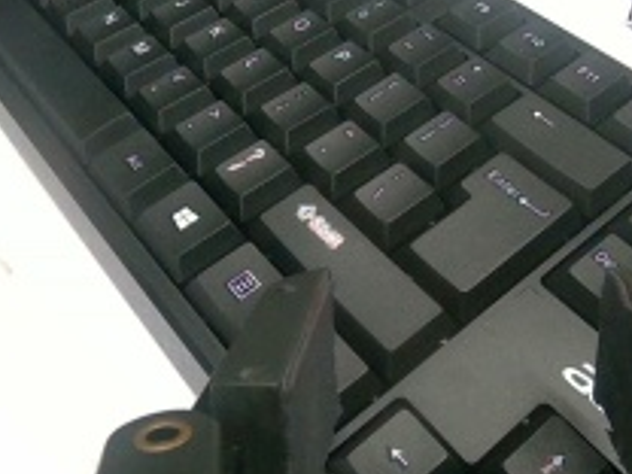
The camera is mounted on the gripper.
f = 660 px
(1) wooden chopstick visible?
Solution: No.
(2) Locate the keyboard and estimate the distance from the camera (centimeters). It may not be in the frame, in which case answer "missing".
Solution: x=268, y=89, 17.5 centimetres
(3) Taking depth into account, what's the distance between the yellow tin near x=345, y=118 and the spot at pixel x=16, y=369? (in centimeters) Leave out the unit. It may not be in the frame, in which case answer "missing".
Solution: missing
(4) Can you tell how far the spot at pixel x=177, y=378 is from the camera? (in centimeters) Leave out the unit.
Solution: 15.0
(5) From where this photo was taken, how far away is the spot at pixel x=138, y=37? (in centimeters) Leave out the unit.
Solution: 19.6
